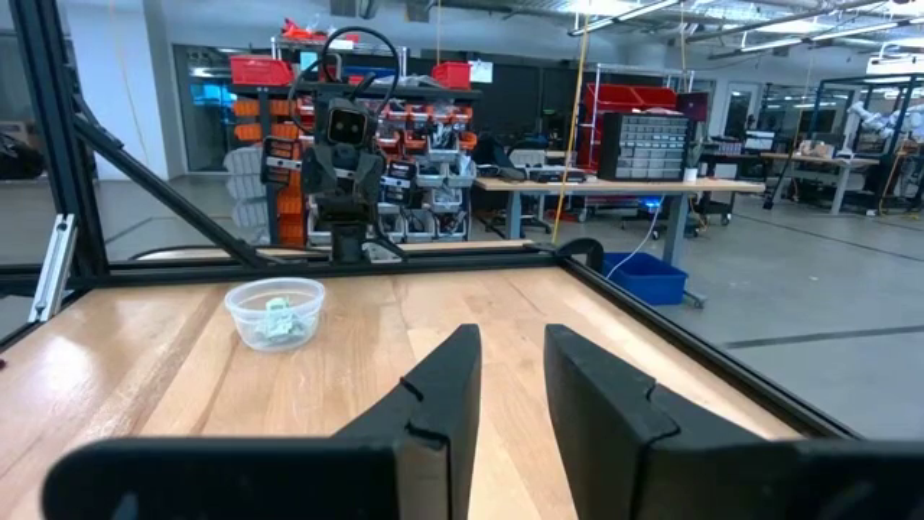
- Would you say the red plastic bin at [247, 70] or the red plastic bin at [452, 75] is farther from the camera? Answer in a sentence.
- I think the red plastic bin at [247, 70].
